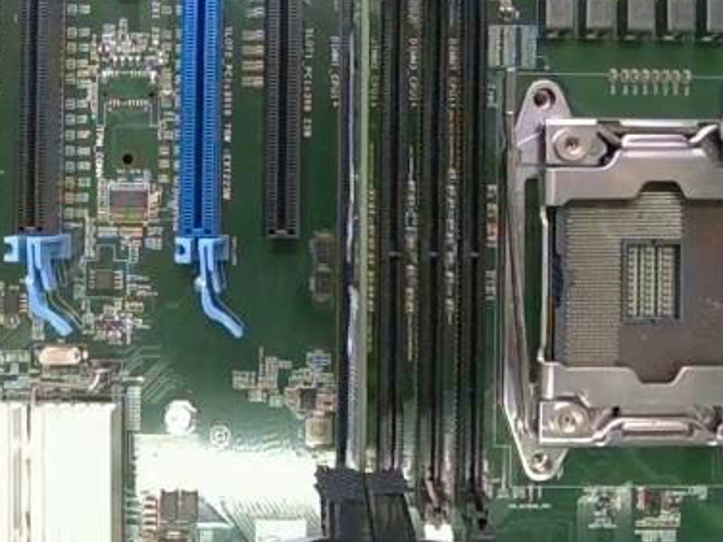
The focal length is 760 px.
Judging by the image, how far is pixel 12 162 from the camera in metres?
0.19

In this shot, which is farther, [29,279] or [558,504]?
[558,504]

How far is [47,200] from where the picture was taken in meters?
0.19

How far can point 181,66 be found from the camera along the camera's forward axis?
186 millimetres

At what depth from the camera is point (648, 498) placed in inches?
8.15

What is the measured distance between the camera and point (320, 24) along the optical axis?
193mm

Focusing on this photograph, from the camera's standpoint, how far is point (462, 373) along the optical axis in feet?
0.65

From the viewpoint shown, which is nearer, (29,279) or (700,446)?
(29,279)

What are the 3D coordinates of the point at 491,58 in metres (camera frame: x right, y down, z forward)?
(0.034, -0.056, 0.196)

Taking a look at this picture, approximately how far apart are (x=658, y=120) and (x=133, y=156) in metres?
0.14

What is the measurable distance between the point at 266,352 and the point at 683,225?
113 millimetres

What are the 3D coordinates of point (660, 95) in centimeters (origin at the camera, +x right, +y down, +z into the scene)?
(7.9, -4.7, 20.0)

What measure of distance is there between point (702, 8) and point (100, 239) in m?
0.17

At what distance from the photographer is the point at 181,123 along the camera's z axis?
0.612 feet

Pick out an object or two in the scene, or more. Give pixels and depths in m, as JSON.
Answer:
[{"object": "ram", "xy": [364, 185], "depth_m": 0.190}]

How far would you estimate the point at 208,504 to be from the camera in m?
0.20

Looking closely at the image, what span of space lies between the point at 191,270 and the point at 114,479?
0.06 meters
